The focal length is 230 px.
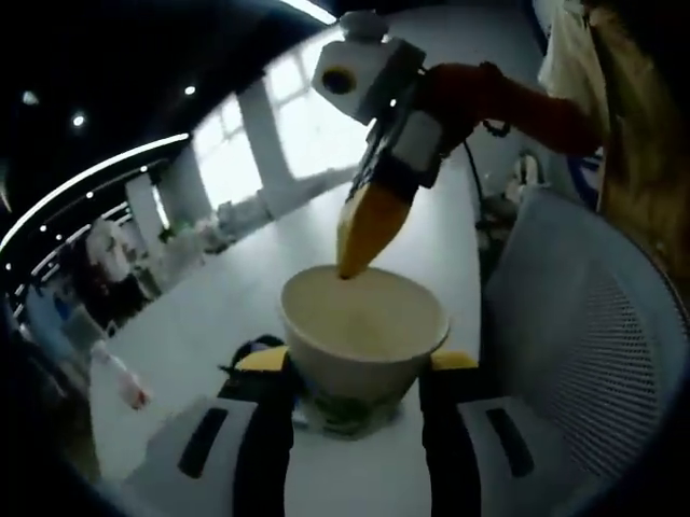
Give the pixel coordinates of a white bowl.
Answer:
(363, 323)

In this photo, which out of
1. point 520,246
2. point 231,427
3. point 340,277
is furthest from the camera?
point 520,246

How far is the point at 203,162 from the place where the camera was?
339.7cm

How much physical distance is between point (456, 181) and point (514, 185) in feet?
2.346

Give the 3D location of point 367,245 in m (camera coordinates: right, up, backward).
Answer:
(0.006, 0.004, -0.114)

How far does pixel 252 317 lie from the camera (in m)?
0.456

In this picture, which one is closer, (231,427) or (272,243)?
(231,427)

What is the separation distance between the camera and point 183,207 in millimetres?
4248

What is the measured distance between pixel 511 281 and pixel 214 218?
3606 millimetres

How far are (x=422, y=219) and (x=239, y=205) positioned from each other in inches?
100.89

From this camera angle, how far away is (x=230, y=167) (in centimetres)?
320.4

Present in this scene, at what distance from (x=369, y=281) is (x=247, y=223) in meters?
2.849

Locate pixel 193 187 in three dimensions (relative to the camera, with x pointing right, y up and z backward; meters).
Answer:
(-3.383, 1.368, -3.810)

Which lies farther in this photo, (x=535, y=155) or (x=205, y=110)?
(x=205, y=110)

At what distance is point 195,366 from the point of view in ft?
1.080

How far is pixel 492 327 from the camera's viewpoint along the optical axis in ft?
0.874

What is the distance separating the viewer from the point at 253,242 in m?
1.063

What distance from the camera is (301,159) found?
104.39 inches
